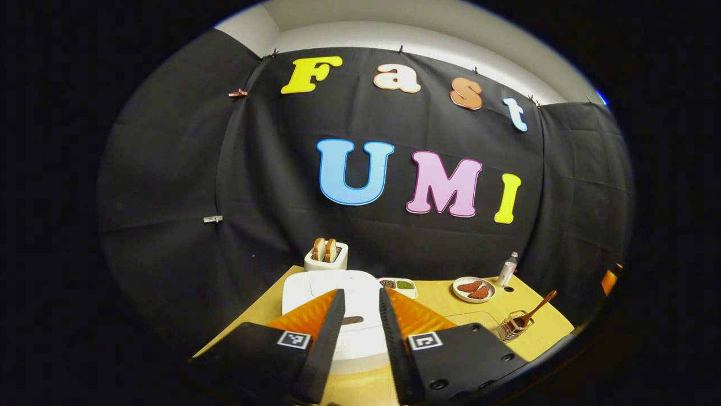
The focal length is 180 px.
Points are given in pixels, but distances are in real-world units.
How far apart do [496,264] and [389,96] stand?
3.726 ft

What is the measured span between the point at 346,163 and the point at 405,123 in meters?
0.339

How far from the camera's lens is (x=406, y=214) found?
763 millimetres

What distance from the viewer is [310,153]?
751 mm

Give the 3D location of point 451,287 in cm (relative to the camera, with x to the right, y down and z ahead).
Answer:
(39.1, 40.9, 62.2)

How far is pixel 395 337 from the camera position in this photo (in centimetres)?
6.5

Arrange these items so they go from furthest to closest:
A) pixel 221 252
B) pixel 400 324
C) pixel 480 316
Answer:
pixel 221 252 > pixel 480 316 > pixel 400 324

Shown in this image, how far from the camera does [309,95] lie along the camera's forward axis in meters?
0.718

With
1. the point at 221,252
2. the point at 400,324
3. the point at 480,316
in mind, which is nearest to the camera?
the point at 400,324

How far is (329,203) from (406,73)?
86.2 centimetres

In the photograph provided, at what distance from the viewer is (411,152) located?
0.737 m

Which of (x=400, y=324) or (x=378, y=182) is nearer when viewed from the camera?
(x=400, y=324)

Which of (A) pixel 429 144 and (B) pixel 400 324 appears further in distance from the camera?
(A) pixel 429 144

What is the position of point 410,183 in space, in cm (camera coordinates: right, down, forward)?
(21.2, -9.7, 75.2)

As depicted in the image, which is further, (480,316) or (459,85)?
(459,85)

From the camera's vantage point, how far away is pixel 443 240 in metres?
0.746

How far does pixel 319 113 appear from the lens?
2.400ft

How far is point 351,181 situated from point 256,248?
1.981 ft

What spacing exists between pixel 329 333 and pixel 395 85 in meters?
0.983

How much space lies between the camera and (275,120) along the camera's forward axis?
0.735 meters

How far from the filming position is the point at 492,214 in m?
0.722

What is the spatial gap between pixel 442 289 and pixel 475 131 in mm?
852

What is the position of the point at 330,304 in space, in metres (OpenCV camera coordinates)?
(-0.022, 0.084, 0.112)
